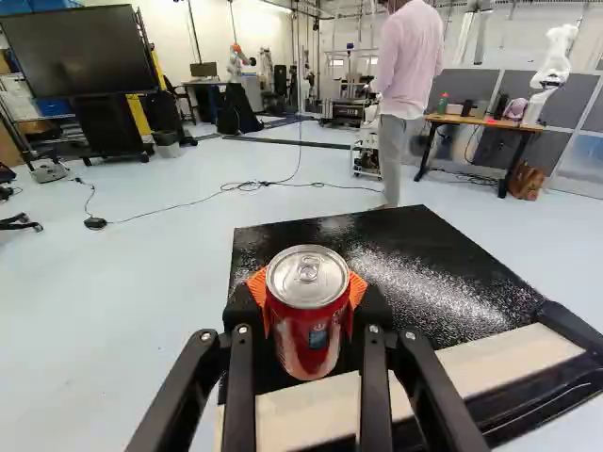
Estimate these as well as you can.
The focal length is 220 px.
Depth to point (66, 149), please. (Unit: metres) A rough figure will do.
The depth is 3.6 metres.
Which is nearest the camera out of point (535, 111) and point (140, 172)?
Point (535, 111) sits closer.
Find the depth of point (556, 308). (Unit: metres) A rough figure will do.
0.3 metres.
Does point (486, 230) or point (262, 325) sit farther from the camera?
Point (486, 230) sits farther back.
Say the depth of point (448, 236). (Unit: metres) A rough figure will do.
Around 0.5 metres.
